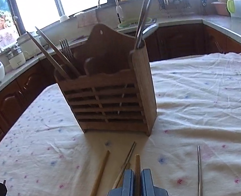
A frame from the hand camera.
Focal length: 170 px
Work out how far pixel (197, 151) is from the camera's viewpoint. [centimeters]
20.8 cm from the camera.
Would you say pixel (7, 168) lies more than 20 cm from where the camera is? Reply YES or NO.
YES
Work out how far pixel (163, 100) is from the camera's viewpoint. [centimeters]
I'd say 33.5 cm.
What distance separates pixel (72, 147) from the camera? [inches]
11.4 in, roughly.
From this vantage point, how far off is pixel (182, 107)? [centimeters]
About 30.0 cm.
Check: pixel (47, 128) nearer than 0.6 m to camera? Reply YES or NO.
YES
